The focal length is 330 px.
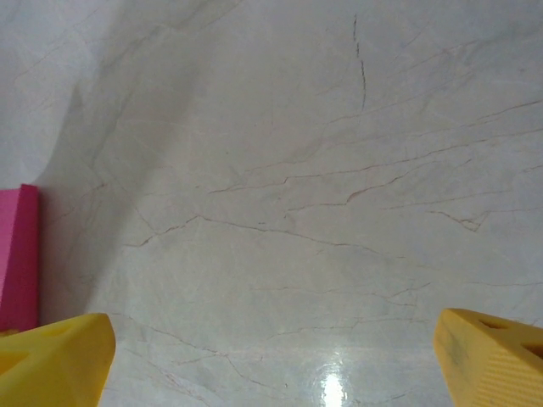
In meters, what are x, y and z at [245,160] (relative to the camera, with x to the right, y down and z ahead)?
(-0.013, -0.025, 0.190)

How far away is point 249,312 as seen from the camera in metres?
0.194

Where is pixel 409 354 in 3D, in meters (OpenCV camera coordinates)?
(0.069, 0.073, 0.161)

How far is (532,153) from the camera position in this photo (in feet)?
0.454

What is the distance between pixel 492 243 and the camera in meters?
0.145

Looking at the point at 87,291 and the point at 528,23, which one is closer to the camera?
the point at 528,23

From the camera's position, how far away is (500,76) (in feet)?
0.464

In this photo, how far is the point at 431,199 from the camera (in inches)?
6.07

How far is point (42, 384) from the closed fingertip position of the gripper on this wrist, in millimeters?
54

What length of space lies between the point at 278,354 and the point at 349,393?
42mm

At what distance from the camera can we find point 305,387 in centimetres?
18.3

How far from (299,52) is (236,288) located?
0.447 ft

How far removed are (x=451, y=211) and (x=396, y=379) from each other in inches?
3.42

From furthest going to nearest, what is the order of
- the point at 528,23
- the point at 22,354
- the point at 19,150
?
the point at 19,150, the point at 528,23, the point at 22,354

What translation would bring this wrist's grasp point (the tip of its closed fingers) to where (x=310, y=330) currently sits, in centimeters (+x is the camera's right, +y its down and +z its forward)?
(2.2, 3.3, 8.7)

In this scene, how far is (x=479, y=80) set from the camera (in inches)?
5.68

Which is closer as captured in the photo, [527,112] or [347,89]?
[527,112]

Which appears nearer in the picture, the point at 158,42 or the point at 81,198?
the point at 158,42

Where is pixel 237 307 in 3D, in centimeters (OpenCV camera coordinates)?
(-1.8, 6.1, 19.7)

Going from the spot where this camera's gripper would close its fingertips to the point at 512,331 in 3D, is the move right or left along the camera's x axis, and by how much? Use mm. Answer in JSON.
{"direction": "right", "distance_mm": 54}

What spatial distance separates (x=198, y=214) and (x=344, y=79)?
0.113m

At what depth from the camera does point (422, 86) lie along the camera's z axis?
153mm

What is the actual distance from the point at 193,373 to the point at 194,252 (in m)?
0.079

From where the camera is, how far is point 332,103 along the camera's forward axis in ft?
0.557

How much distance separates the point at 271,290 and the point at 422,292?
7.8cm

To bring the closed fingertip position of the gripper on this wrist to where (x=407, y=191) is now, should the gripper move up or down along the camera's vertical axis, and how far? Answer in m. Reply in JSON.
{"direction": "up", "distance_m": 0.042}

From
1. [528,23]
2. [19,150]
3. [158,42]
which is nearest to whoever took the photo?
[528,23]
